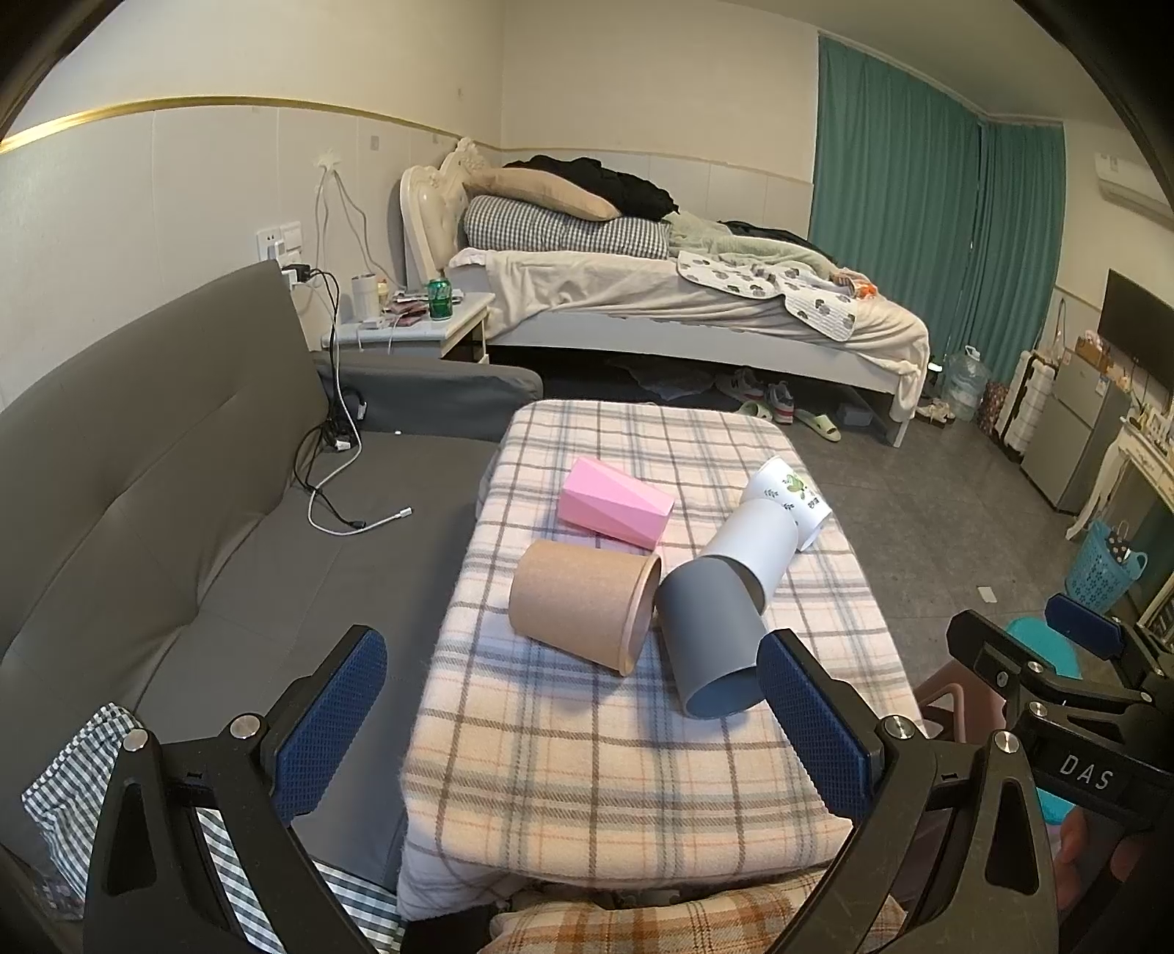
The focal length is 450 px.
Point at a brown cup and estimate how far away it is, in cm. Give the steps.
Pixel: (584, 603)
Edge pixels: (570, 654), (593, 547)
Size in pixels = sqrt((593 - 570)**2 + (654 - 547)**2) = 109 px
Real size ~ 7.4 cm
Depth = focal length * real size / size in pixels = 450 * 7.4 / 109 = 30.6 cm
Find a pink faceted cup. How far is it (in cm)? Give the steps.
Pixel: (615, 501)
Edge pixels: (562, 486), (668, 520)
Size in pixels = sqrt((668 - 562)**2 + (520 - 486)**2) = 111 px
Real size ~ 10.0 cm
Depth = focal length * real size / size in pixels = 450 * 10.0 / 111 = 40.5 cm
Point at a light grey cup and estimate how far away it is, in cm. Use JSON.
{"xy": [752, 544], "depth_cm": 33.1}
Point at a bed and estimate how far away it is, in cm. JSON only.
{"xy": [683, 308], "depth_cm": 147.7}
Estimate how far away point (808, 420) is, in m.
1.72
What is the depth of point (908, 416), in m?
1.52
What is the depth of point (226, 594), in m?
0.58
